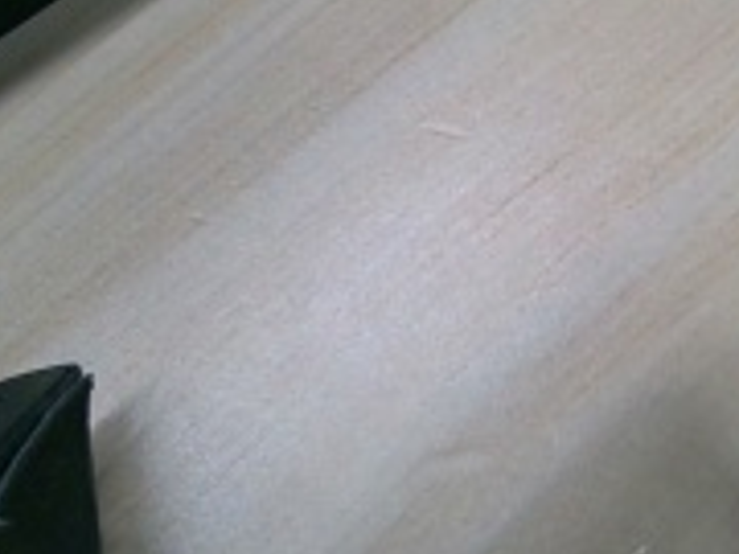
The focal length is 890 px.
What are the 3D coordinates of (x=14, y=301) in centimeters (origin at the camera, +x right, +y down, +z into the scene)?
(-4.4, 0.3, 11.0)

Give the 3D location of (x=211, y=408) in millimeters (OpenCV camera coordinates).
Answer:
(-19, 16, 107)

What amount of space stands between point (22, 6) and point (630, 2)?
0.084 meters

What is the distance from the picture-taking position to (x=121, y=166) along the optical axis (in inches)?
4.63

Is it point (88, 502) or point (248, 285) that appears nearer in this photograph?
point (88, 502)

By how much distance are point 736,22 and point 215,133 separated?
76 mm

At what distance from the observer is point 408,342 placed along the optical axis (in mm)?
111

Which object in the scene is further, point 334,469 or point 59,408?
point 334,469

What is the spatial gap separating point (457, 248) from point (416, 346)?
14 millimetres

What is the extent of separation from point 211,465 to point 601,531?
1.85 inches

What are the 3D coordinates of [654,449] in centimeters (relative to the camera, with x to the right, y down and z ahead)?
(3.5, 2.1, 10.8)

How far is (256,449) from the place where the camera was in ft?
0.345

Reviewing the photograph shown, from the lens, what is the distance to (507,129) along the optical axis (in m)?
0.123

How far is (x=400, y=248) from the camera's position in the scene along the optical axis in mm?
116

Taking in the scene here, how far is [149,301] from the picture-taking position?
111 millimetres

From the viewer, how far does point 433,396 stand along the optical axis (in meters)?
0.109

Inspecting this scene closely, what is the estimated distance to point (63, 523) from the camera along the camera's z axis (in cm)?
8.0

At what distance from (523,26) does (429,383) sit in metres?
0.054

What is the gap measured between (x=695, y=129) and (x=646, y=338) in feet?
0.103

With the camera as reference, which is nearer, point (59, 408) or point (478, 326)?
point (59, 408)

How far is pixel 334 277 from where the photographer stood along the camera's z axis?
114 millimetres
